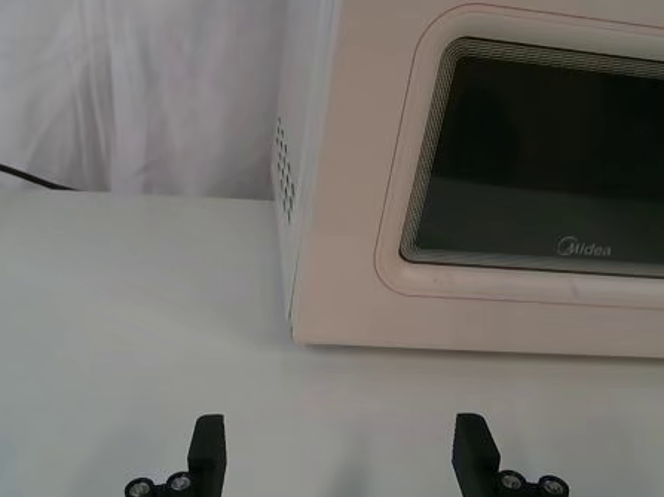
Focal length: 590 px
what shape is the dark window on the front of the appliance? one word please rectangular
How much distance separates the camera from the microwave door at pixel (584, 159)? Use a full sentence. The photo places the microwave door at pixel (584, 159) at a depth of 12.6in.
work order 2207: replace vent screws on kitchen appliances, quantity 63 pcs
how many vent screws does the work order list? 63 pcs
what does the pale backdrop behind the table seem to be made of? thin fabric
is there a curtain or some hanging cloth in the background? yes, there's pale fabric hanging at the back.
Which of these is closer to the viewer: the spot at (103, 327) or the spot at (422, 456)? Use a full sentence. In the depth comparison of the spot at (103, 327) and the spot at (422, 456), the closer one is the spot at (422, 456).
